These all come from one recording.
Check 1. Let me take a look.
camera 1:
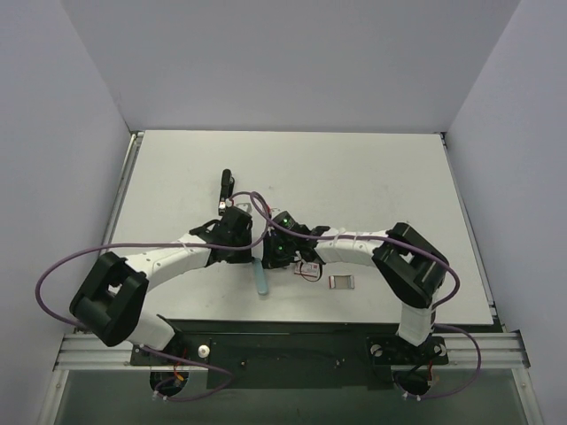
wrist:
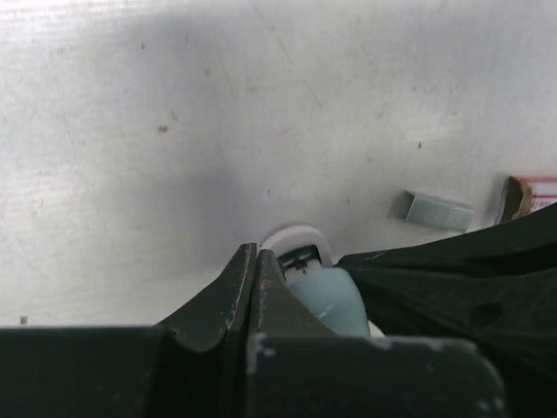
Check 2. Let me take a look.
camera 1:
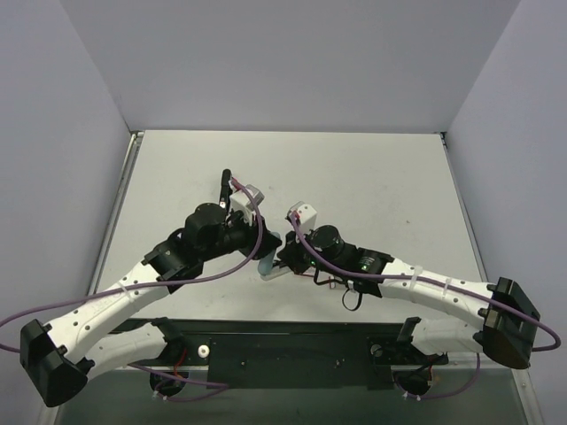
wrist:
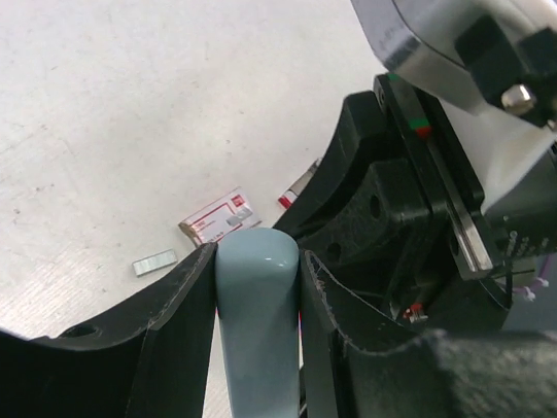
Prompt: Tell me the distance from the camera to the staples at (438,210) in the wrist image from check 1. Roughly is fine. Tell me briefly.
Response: Approximately 19 centimetres.

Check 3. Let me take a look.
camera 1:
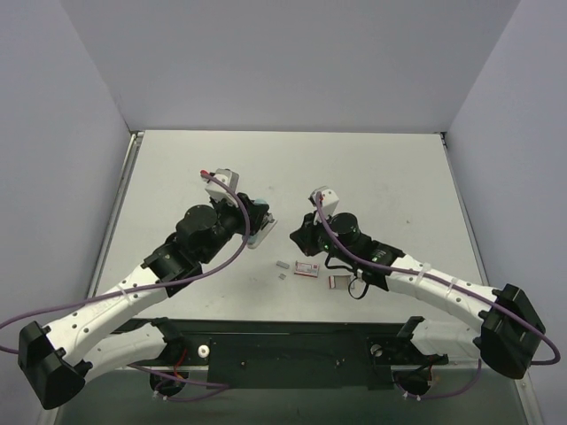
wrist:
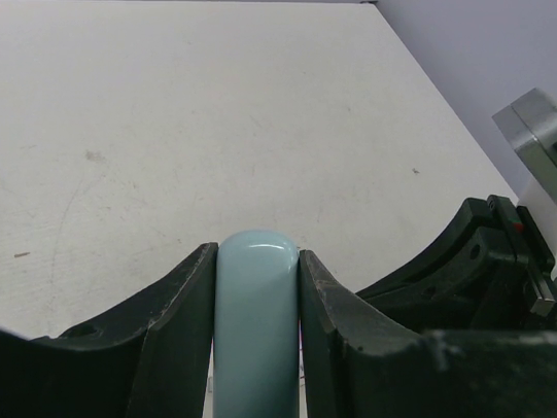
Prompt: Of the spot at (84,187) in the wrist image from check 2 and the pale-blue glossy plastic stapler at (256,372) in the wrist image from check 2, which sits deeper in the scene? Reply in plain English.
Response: The spot at (84,187) in the wrist image from check 2, by depth.

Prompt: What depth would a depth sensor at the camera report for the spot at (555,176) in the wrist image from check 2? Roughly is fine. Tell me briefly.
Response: Around 14 centimetres.

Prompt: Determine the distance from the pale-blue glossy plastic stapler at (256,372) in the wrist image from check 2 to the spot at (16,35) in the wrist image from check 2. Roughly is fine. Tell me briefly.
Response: Estimated: 38 centimetres.

